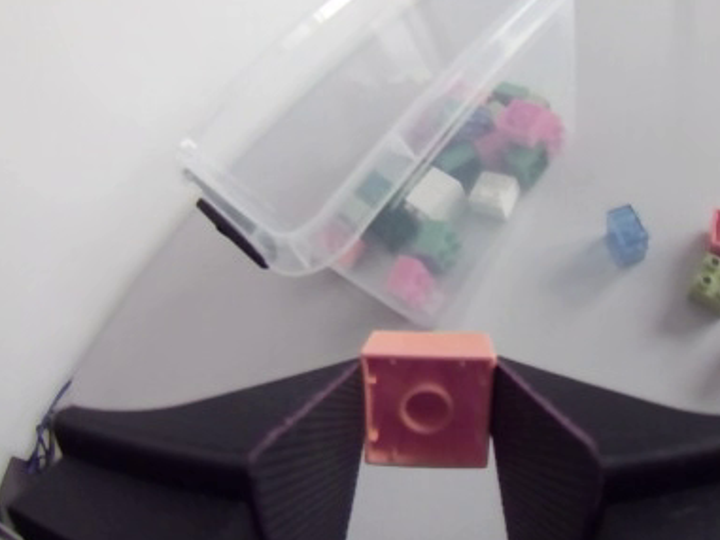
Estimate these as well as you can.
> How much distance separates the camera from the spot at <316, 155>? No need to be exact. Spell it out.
thirty-five centimetres
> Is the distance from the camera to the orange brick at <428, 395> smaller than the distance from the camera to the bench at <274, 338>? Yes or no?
yes
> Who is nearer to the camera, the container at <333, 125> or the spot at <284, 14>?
the container at <333, 125>
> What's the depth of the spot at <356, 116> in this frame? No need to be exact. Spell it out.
thirty-six centimetres
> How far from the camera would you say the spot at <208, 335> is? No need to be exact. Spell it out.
forty-four centimetres
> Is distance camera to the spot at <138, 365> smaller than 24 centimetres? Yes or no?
no
